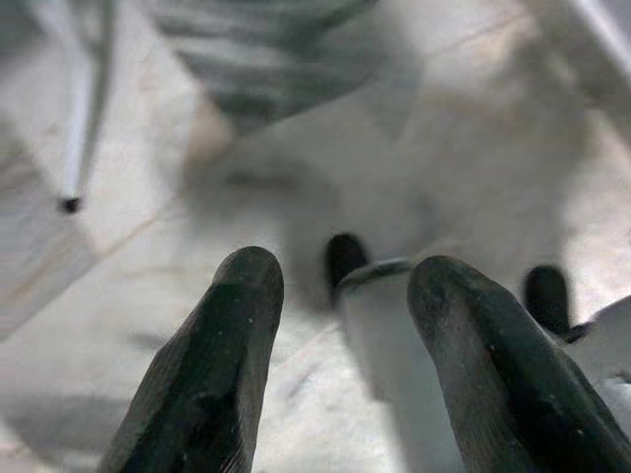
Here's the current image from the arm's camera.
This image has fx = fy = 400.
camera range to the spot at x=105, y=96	64 centimetres
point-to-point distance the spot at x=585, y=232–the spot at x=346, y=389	43 centimetres
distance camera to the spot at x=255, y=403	7 centimetres
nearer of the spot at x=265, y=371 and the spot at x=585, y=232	the spot at x=265, y=371
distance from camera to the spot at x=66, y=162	65 centimetres
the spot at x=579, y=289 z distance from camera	60 centimetres
